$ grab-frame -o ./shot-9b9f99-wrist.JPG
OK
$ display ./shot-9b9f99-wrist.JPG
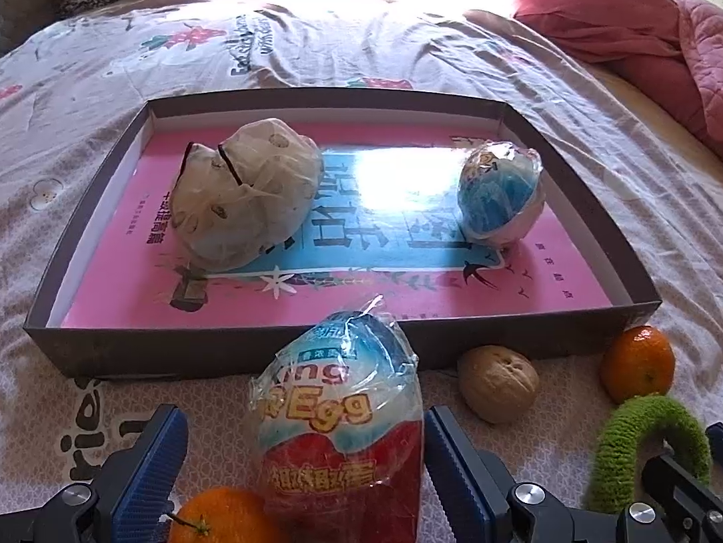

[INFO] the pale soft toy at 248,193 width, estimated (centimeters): 8.3
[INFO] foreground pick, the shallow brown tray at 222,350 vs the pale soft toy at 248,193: shallow brown tray
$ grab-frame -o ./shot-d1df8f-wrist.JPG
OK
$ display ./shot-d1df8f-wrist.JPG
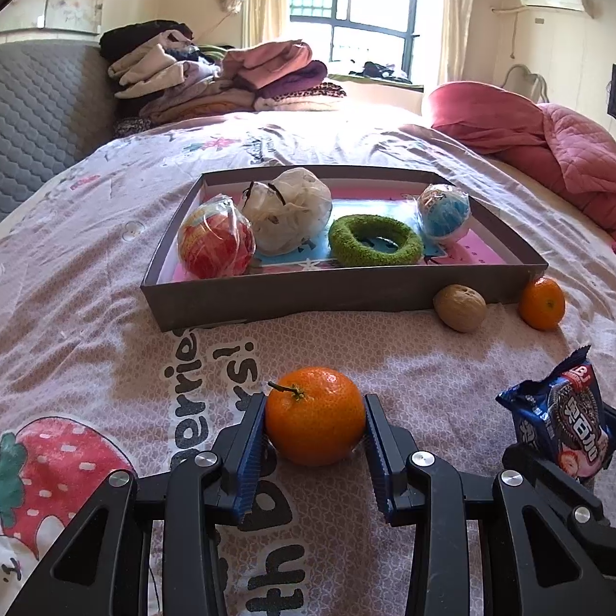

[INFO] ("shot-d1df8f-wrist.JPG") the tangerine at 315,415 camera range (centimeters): 9.7
